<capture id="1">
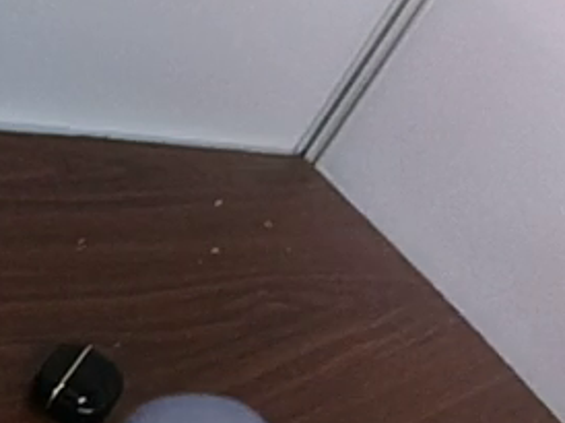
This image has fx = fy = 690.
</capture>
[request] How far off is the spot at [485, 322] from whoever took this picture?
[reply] Around 84.4 centimetres.
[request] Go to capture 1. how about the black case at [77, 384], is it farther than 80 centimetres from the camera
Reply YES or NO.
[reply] NO
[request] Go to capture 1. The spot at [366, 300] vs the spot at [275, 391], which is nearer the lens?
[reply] Closer: the spot at [275, 391]
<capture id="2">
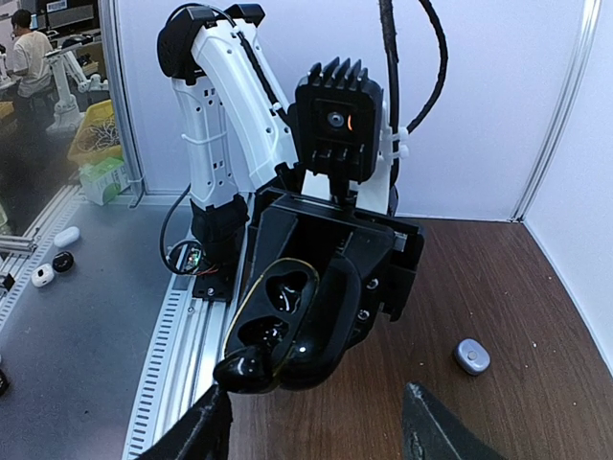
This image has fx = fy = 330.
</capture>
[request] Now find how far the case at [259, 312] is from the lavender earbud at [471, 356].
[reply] About 44.5 centimetres apart.
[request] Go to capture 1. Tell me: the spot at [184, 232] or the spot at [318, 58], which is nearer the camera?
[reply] The spot at [184, 232] sits closer.
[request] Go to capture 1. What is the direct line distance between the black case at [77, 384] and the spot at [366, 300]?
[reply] roughly 38.6 centimetres
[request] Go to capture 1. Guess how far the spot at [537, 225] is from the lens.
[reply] Its depth is about 81.2 centimetres.
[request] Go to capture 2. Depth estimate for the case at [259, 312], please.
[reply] Approximately 11.2 centimetres.
